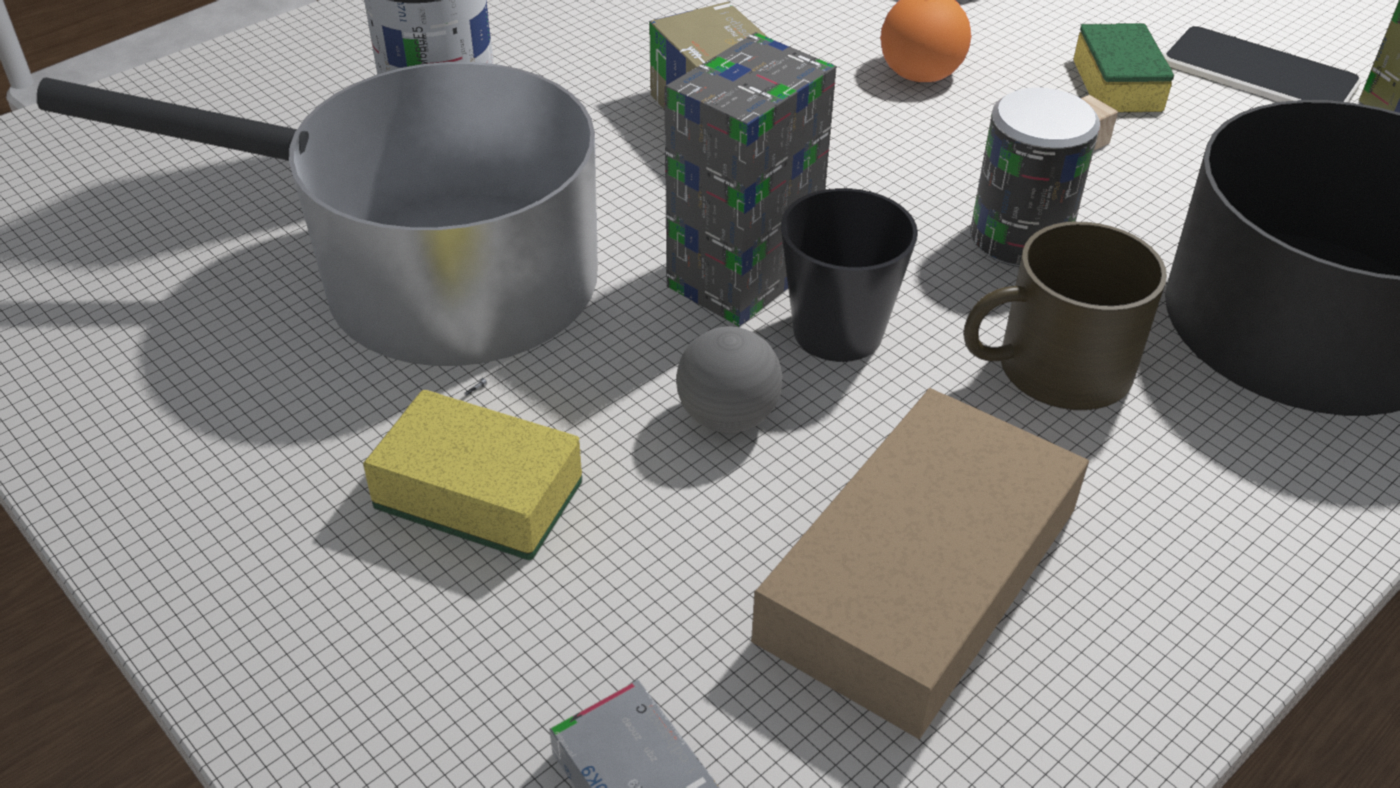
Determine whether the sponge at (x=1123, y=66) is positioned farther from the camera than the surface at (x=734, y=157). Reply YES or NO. YES.
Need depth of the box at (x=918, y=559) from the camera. 72.2 cm.
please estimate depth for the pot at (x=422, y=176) 101.0 cm.
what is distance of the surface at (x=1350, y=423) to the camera 86.5 cm.
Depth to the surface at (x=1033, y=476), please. 76.7 cm.
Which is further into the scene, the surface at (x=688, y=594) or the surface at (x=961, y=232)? The surface at (x=961, y=232).
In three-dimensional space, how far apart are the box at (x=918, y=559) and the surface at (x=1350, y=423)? 34.2 cm.
